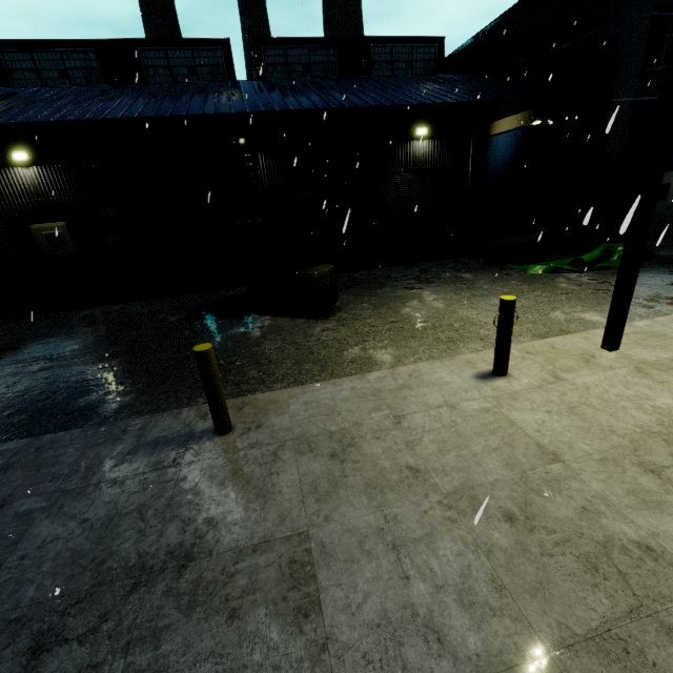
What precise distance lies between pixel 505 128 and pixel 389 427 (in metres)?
19.4

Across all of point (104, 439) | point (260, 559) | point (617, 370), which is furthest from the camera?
point (617, 370)

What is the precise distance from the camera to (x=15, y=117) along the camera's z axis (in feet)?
33.5

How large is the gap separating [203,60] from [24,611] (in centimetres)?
2248

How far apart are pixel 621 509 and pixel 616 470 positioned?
500 mm

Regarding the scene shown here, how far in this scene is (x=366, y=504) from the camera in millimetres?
3148

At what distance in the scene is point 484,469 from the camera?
3406 millimetres

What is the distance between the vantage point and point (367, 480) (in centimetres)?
341

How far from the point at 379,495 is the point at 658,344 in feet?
18.2

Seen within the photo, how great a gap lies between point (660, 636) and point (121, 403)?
6.58 meters

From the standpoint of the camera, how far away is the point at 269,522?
10.0ft

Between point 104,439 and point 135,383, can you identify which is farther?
point 135,383

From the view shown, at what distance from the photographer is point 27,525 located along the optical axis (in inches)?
128

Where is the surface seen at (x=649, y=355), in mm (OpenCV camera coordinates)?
(4815, 299, 5180)

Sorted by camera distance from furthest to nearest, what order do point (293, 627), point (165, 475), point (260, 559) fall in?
point (165, 475)
point (260, 559)
point (293, 627)

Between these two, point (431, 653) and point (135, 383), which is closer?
point (431, 653)

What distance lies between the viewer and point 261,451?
395cm

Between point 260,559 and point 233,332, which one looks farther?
point 233,332

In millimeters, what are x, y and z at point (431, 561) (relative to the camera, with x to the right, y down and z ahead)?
(740, 1745, 2615)

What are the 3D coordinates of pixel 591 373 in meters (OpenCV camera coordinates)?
(3.68, 0.54, 4.86)

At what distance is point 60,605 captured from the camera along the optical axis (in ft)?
8.38

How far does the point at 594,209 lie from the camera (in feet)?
43.9

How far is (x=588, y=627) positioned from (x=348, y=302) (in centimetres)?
816
